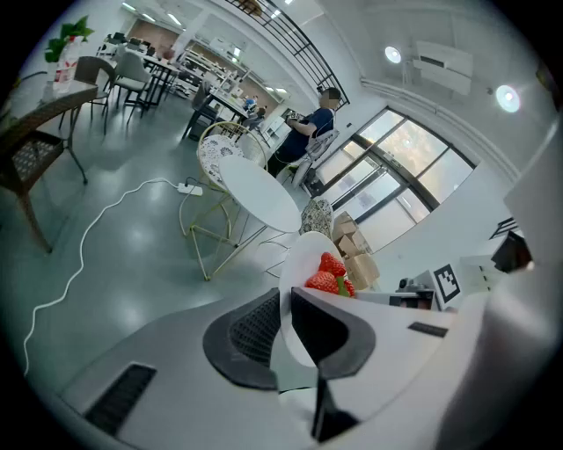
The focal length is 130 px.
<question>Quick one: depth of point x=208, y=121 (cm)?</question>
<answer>Somewhere near 157.8 cm.</answer>
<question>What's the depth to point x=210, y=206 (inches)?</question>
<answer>Roughly 46.1 in.</answer>
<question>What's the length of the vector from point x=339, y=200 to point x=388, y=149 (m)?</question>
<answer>The distance is about 2.208 m.</answer>
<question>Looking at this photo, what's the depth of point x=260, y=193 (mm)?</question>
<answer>Close to 567 mm.</answer>
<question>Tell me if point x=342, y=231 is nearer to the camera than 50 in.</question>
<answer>no</answer>
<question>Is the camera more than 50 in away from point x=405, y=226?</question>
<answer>yes</answer>
